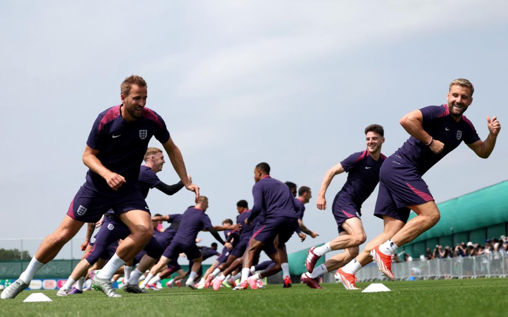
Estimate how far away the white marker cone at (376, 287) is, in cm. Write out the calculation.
Edge pixels: (361, 291), (390, 289)
Real size ≈ 29.5 cm
Size in the image = √((390 − 361)² + (291 − 289)²) = 29 px
Focal length ≈ 640 px
Depth = focal length × real size / size in the image = 640 × 29.5 / 29 = 651.0 cm
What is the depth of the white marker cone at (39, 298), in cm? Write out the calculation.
Edge pixels: (23, 300), (52, 300)
Real size ≈ 31.8 cm
Size in the image = 52 − 23 = 29 px
Depth = focal length × real size / size in the image = 640 × 31.8 / 29 = 701.8 cm
